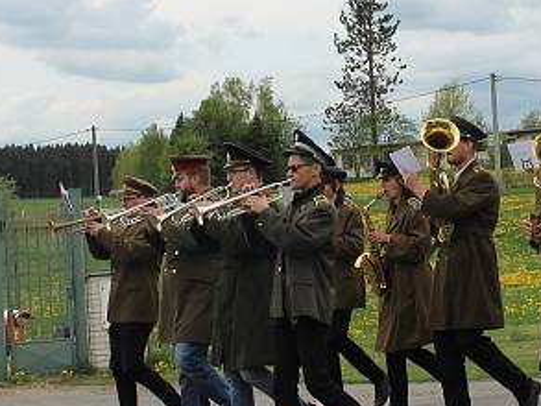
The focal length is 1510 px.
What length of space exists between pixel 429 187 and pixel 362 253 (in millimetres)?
1260

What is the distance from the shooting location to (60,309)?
17.7 m

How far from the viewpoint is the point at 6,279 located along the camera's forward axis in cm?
1741

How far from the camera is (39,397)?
612 inches

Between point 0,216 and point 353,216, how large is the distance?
22.5ft

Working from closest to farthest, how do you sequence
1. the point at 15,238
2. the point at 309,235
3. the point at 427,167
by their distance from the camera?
the point at 309,235 < the point at 427,167 < the point at 15,238

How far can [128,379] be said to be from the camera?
1102cm

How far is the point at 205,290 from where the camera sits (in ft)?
33.8

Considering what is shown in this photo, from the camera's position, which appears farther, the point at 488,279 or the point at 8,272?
the point at 8,272

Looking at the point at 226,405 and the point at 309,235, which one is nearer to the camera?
the point at 309,235

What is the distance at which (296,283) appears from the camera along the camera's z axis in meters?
8.74

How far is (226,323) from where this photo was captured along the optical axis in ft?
31.1

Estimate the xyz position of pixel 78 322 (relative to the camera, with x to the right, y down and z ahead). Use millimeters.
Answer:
(-2244, 1390, 17739)

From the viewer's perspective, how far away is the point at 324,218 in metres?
8.77

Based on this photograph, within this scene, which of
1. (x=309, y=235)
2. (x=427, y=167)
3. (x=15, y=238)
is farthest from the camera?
(x=15, y=238)

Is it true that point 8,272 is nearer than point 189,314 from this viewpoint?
No

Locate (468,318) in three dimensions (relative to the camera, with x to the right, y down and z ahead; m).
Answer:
(1.32, 0.77, 10.06)

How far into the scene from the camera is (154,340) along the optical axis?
18697mm

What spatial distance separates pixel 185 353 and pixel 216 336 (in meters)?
0.81

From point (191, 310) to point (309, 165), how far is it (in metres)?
1.87

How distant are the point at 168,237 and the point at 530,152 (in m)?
2.46

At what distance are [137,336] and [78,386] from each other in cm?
585

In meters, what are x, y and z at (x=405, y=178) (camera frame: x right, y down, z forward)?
(0.94, -0.17, 10.52)
